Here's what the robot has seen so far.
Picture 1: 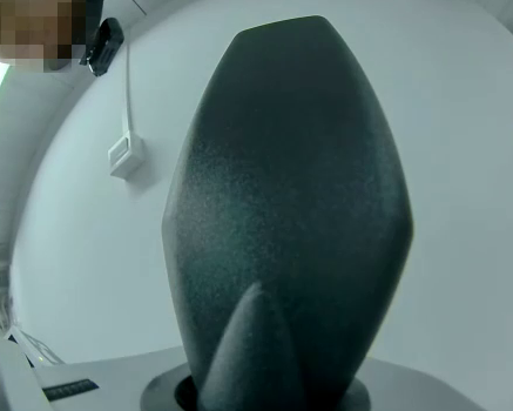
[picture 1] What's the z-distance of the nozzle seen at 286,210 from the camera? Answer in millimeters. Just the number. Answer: 61
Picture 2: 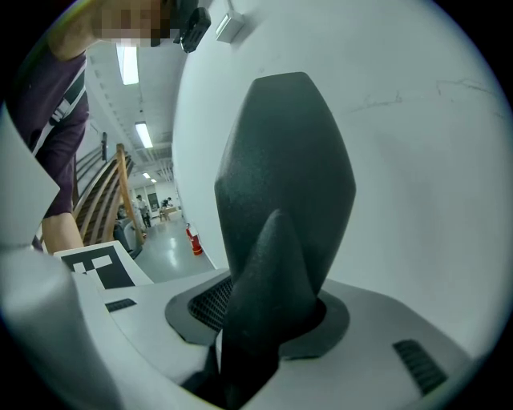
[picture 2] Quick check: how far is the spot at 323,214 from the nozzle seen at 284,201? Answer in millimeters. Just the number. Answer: 16
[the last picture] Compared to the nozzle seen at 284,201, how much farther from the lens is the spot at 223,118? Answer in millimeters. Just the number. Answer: 261
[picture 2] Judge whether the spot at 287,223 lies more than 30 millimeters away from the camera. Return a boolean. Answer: True
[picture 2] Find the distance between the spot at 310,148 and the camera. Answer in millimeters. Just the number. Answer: 44
